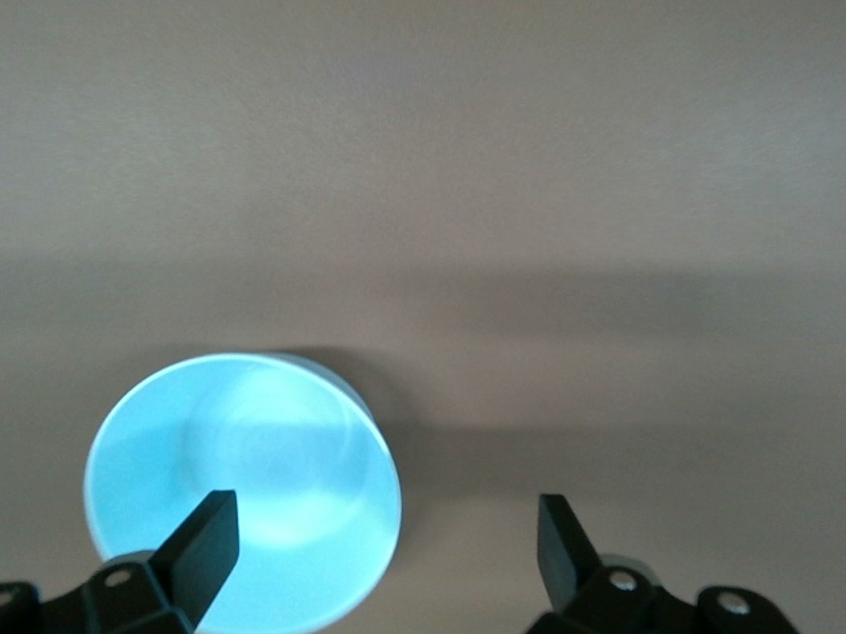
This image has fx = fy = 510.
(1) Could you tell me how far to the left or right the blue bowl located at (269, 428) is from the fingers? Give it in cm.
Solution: 5.9 cm to the left
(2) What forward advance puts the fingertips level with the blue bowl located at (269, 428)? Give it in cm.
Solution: 6.6 cm
